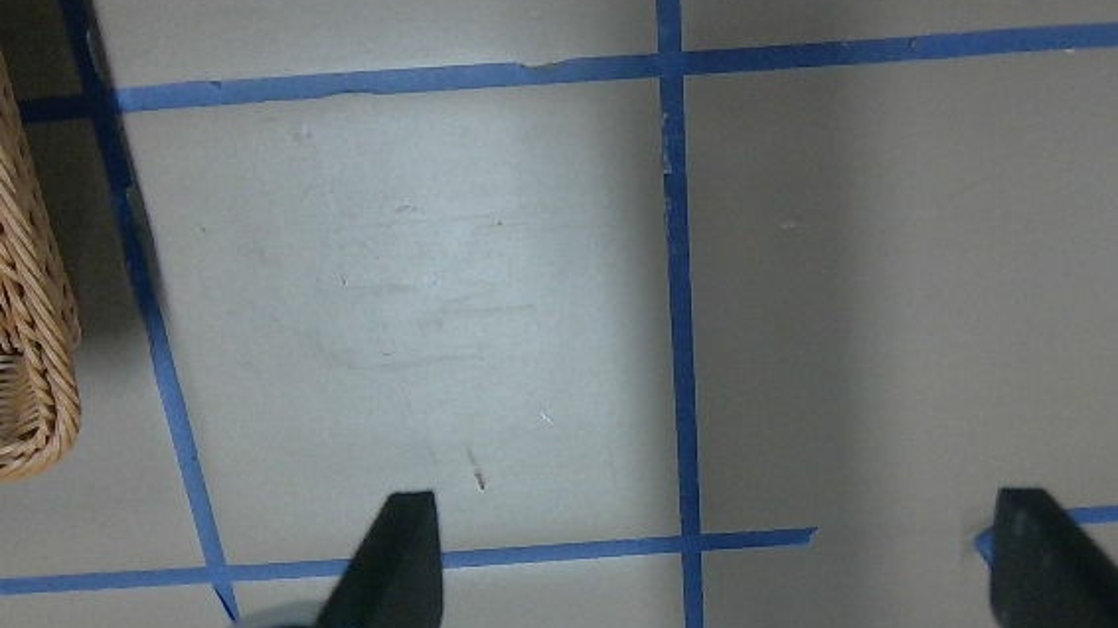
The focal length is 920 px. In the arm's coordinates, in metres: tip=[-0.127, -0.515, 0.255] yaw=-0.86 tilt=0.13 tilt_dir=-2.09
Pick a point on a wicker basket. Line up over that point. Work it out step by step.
Wicker basket: pixel (36, 303)
Going straight down, the gripper lands at: (661, 184)
Gap right in the image ~ -0.233 m
Gap up in the image ~ -0.024 m
Image right, in the arm's axes = (cos(yaw), sin(yaw)) = (cos(-0.86), sin(-0.86)) = (0.652, -0.758)
Image up, in the arm's axes = (-sin(yaw), cos(yaw)) = (0.758, 0.652)
Move = gap right * image right + gap up * image up = -0.233 * (0.652, -0.758) + (-0.024) * (0.758, 0.652) = (-0.170, 0.161) m
Target = tip + move = (-0.127, -0.515) + (-0.170, 0.161) = (-0.297, -0.354) m
Distance to move = sqrt((-0.170)**2 + 0.161**2) = 0.234 m
Lined up already (within 0.02 m)? 0.234 >= 0.02, so no
